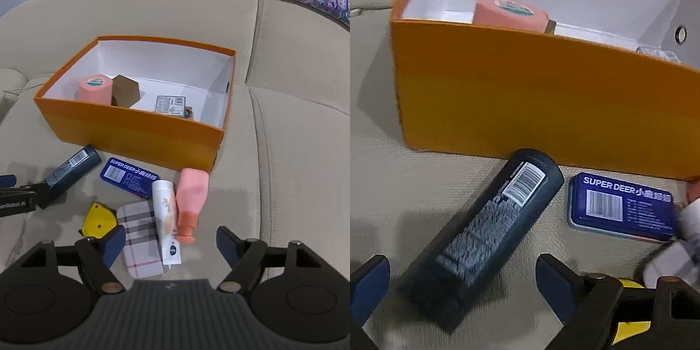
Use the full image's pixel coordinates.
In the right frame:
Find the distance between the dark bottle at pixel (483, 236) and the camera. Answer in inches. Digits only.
7.7
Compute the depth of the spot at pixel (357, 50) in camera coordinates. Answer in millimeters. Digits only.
316
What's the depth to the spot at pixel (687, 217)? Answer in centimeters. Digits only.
23.6
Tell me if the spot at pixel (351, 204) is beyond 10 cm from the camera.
Yes.
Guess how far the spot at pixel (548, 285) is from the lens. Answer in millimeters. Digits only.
127
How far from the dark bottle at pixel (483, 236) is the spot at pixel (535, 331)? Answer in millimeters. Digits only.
72
